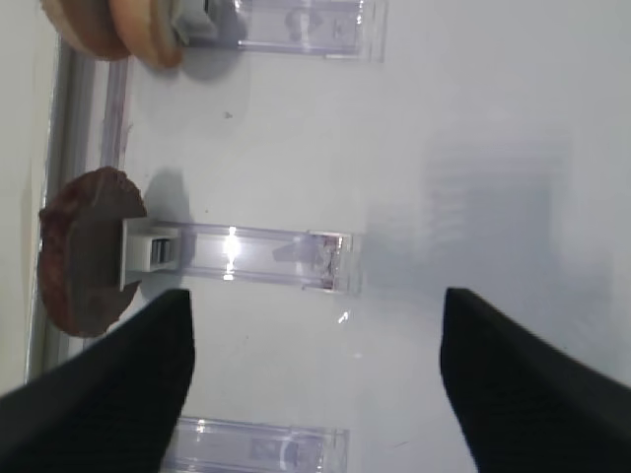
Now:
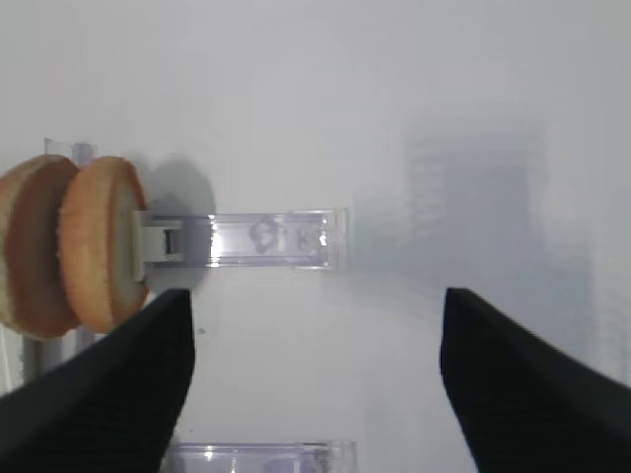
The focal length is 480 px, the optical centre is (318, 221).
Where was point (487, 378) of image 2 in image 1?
on the gripper
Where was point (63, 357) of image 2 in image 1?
[90, 129]
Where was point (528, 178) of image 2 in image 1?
out of view
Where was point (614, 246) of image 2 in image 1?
out of view
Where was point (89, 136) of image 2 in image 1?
out of view
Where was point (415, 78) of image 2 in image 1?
out of view
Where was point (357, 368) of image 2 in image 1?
[379, 163]
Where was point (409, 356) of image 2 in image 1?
[433, 155]
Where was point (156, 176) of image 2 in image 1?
out of view
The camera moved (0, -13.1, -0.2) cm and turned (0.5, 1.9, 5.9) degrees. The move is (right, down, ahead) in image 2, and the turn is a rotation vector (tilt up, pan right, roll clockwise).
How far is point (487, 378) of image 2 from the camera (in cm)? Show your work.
Match in image 1: it moves with the camera, so can't triangulate
Depth by eye ≈ 9.4 cm
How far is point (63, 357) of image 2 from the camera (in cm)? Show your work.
Match in image 1: (90, 129)
Lens distortion: small
Without the rotation = (90, 129) rotated by (-0.5, -1.9, -5.9) degrees = (62, 157)
Parallax in y = 157 − 357 = -200 px
Pixels from centre = 157 − 221 = -64 px
Depth = (focal length × move down − pixels from centre × move ahead) / parallax = (480 × (-13.1) − (-64) × (-0.2)) / (-200) = (-6288 − 12.8) / (-200) = -6300.8 / (-200) = 31.5 cm
